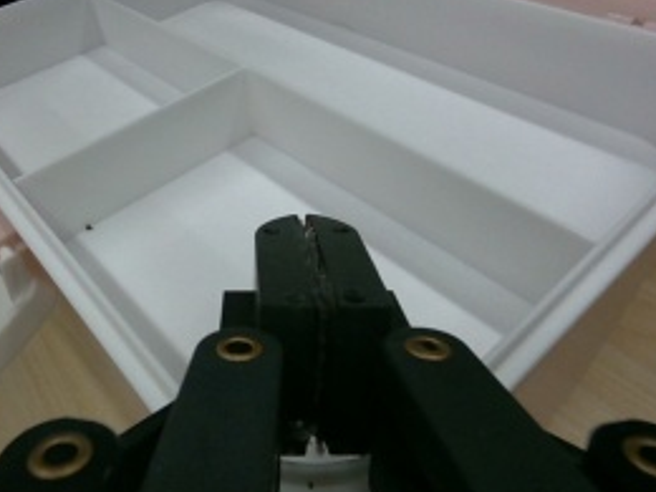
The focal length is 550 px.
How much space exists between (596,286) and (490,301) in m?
0.031

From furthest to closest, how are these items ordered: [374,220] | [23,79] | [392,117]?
[23,79]
[392,117]
[374,220]

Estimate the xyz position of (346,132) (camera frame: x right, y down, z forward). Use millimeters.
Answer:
(5, -30, 145)

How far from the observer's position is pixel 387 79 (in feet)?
0.637

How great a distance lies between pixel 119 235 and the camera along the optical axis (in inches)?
5.51

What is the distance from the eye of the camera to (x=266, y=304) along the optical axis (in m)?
0.078

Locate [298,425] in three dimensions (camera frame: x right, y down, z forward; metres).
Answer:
(-0.005, 0.026, 0.082)

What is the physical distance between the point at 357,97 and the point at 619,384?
152mm

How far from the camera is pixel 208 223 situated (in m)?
0.144

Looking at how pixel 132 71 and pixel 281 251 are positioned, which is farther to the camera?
pixel 132 71

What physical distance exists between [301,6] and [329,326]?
0.193 metres

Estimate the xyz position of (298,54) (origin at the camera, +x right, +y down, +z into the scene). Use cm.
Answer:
(-1.2, -7.4, 21.0)

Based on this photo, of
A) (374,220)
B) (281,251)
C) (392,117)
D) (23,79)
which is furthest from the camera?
(23,79)

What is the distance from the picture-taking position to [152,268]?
0.433ft

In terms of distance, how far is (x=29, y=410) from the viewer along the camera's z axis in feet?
0.718

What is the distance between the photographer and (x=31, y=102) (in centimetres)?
19.1

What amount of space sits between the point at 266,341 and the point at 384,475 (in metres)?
0.024

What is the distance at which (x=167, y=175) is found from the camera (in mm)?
153

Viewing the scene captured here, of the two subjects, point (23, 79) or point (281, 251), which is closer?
point (281, 251)

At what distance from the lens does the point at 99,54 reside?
216 millimetres

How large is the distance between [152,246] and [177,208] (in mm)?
15

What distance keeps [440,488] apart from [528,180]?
0.374 feet

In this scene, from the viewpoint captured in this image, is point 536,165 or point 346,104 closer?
point 536,165
